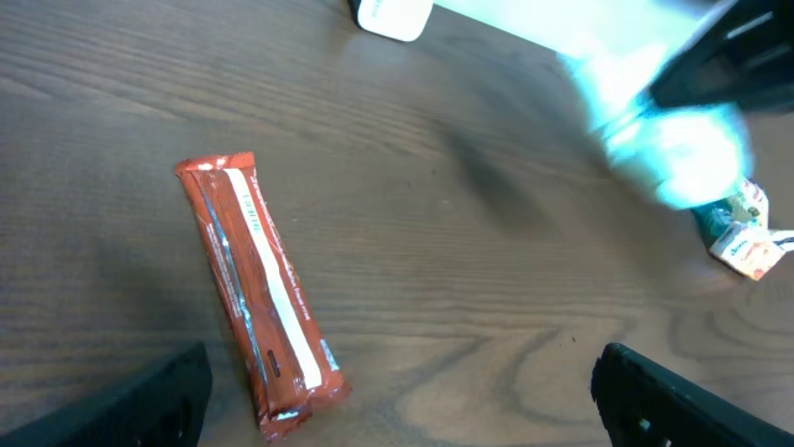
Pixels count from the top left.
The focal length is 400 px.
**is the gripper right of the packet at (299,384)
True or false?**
True

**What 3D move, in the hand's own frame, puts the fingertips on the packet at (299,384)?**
Left 0.051 m, down 0.095 m and forward 0.081 m

